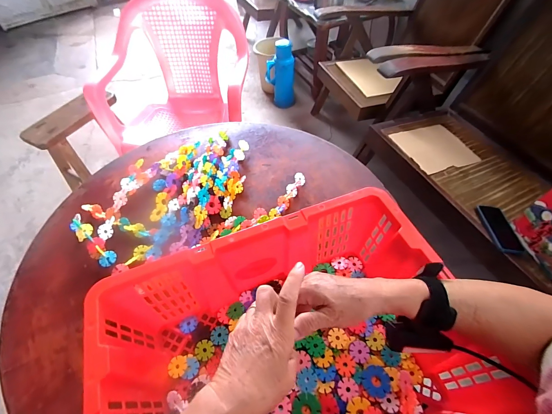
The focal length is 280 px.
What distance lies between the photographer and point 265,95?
172.7cm

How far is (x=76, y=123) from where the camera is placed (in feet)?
3.455

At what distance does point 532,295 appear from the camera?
12.38 inches

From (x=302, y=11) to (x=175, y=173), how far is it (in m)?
1.264

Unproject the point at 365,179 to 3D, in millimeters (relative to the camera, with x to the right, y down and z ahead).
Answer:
(217, -66, 683)

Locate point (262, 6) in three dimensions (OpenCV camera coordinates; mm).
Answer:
(-101, -1510, 2117)

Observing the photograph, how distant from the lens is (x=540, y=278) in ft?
2.328

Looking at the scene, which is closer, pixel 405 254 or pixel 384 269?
pixel 405 254

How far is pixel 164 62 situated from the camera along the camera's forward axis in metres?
1.110

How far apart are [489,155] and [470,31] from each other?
50.1cm

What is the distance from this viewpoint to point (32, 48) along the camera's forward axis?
2087mm

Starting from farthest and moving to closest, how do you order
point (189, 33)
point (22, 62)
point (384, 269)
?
point (22, 62) → point (189, 33) → point (384, 269)

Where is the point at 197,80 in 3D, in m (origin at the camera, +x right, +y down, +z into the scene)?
(-0.321, -0.518, 1.153)

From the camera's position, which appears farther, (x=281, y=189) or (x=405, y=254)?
(x=281, y=189)

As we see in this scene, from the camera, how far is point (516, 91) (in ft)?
3.297

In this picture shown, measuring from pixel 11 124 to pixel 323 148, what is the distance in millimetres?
1824

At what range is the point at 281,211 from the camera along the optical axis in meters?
0.633

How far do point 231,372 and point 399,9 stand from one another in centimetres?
173.5

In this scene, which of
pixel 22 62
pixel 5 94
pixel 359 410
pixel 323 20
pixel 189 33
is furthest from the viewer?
pixel 22 62

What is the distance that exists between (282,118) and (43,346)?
1.422 meters

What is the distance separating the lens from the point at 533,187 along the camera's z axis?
0.908 metres

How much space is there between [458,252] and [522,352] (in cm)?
64.9

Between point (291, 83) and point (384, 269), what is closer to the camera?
point (384, 269)
